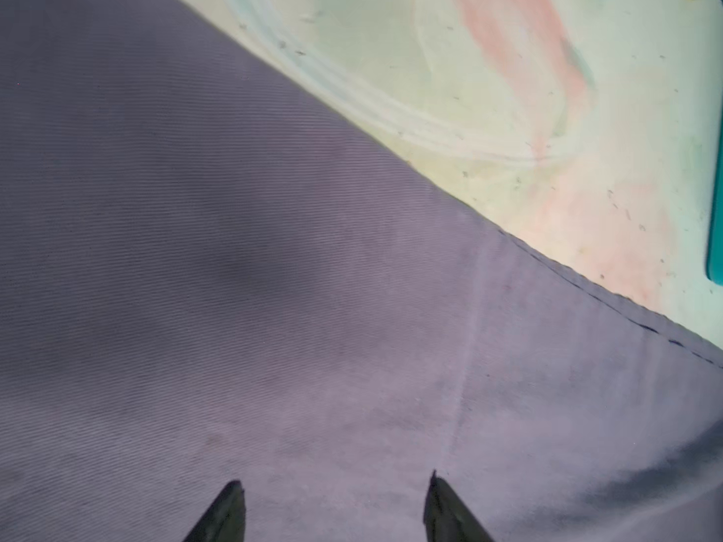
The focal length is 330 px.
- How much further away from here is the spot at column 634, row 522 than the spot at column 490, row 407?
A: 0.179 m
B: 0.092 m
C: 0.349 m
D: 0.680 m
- B
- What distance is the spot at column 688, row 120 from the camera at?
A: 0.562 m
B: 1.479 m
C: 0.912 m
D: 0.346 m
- D
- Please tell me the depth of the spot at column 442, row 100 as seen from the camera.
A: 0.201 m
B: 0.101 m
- A
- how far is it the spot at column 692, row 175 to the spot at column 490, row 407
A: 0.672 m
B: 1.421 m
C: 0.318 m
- C
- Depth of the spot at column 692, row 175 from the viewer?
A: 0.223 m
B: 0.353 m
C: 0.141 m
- B
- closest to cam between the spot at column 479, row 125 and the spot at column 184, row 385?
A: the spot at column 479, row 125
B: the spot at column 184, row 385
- B
